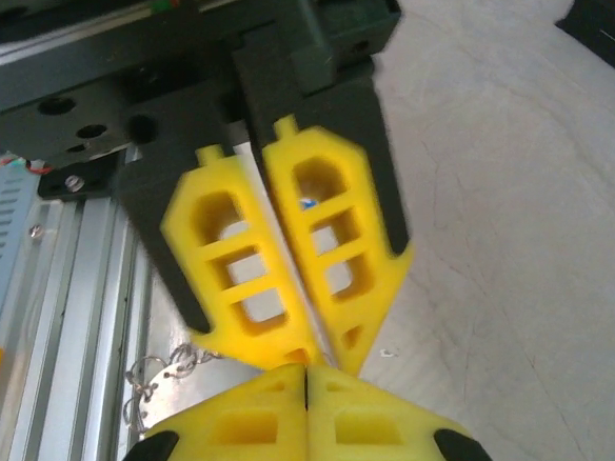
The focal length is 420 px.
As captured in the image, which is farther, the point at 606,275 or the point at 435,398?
the point at 606,275

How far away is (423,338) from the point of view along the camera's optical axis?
0.278 meters

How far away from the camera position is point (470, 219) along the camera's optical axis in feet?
1.049

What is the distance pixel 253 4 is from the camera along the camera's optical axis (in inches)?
3.25

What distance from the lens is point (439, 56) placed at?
0.410m

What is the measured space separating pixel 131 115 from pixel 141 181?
1.5 centimetres

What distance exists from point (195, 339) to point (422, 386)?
0.696 ft

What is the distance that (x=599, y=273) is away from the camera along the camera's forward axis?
0.293 meters

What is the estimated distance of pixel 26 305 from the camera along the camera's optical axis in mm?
306

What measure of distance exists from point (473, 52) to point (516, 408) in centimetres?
32.8

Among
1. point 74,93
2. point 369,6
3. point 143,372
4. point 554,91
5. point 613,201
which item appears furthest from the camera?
point 554,91

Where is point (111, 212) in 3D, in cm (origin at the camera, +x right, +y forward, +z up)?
(-16.7, 34.7, 1.6)

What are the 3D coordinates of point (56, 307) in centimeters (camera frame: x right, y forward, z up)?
(-19.0, 30.7, -5.9)

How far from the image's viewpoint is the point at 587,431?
0.246 meters

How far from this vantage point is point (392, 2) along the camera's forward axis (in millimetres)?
105

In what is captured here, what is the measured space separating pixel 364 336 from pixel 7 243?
0.350 m

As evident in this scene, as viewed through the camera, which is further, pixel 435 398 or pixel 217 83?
pixel 435 398
